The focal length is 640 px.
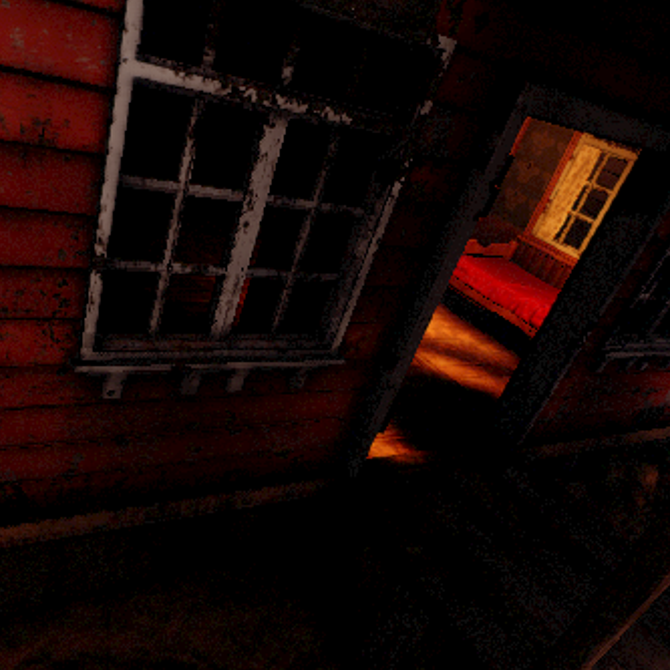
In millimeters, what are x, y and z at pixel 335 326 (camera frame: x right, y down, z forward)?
(-25, -9, 3473)

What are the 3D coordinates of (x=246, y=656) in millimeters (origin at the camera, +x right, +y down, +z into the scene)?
(-541, 1983, 3628)

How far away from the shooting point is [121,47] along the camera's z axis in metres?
2.21

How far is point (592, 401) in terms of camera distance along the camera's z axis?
577cm

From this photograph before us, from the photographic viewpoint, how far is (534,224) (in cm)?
872

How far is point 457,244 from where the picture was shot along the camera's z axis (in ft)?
11.6

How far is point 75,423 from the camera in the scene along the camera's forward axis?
2800 mm

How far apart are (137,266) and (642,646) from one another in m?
3.38

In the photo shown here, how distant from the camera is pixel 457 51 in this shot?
3.11 m

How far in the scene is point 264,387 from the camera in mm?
3400

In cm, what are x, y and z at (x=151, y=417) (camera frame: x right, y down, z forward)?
(-91, 42, 305)

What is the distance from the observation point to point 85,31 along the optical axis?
2163 millimetres

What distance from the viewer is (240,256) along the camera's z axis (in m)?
2.97
